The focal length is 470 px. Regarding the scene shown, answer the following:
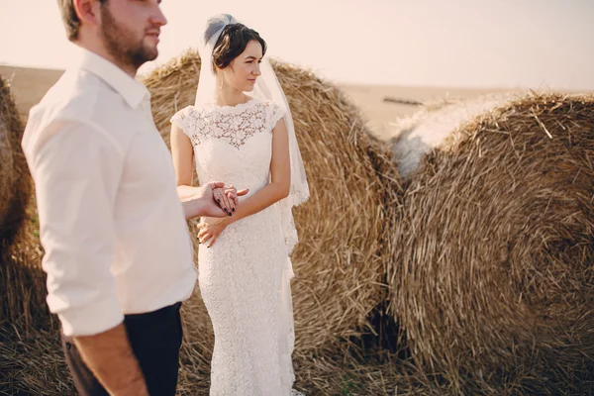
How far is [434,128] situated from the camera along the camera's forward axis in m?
2.98

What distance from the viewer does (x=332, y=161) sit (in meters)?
2.82

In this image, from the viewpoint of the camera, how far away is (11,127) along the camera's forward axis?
2.92 metres

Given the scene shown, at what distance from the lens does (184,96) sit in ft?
9.33

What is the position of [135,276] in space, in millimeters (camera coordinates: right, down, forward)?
(-367, 179, 1068)

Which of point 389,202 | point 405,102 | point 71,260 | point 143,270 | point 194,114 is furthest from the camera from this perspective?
point 405,102

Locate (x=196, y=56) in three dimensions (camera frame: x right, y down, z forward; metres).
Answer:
(-0.58, -0.81, 2.70)

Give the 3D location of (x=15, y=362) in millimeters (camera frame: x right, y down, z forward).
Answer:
(-1624, 950, 2713)

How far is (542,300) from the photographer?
2.79 m

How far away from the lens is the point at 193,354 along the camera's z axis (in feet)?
9.56

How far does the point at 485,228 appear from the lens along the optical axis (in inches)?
107

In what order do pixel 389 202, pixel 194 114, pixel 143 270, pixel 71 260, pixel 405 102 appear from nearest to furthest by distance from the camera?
pixel 71 260 < pixel 143 270 < pixel 194 114 < pixel 389 202 < pixel 405 102

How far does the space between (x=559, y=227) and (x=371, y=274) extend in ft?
3.72

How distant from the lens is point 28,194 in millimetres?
3084

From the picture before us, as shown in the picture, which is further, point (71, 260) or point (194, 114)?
point (194, 114)

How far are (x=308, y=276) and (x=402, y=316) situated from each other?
636 mm

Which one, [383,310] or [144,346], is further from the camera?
[383,310]

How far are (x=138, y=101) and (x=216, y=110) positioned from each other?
108 centimetres

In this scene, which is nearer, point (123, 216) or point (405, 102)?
point (123, 216)

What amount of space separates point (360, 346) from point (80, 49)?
8.33 feet

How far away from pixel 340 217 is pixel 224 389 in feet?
3.94

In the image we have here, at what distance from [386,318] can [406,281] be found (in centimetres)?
43

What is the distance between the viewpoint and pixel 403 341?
113 inches
